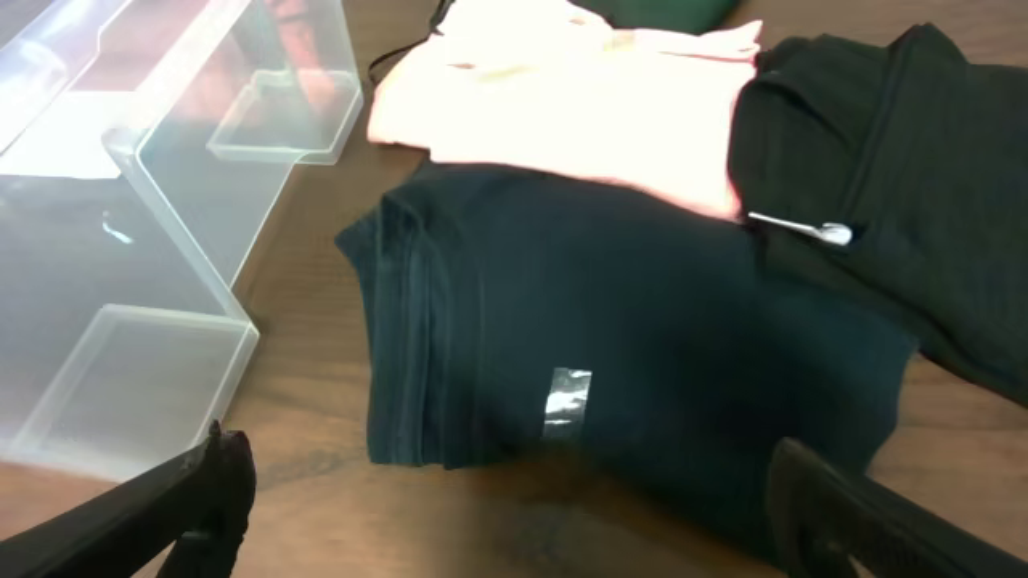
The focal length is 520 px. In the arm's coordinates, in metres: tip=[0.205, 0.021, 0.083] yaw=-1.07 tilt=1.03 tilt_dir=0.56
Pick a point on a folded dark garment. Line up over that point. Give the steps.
Folded dark garment: pixel (628, 370)
Going straight down, the gripper lands at: (536, 550)
Error right in the picture ~ 0.033 m
Error up in the picture ~ 0.047 m
Picture right, in the arm's axes = (cos(yaw), sin(yaw)) = (cos(-1.07), sin(-1.07)) = (0.480, -0.877)
Picture up, in the arm's axes = (-sin(yaw), cos(yaw)) = (0.877, 0.480)
Move = error right * picture right + error up * picture up = 0.033 * (0.480, -0.877) + 0.047 * (0.877, 0.480) = (0.057, -0.006) m
New position = tip + move = (0.205, 0.021) + (0.057, -0.006) = (0.262, 0.015) m
Distance to move = sqrt(0.057**2 + (-0.006)**2) = 0.057 m
Already lined up (within 0.02 m)? 0.057 >= 0.02, so no
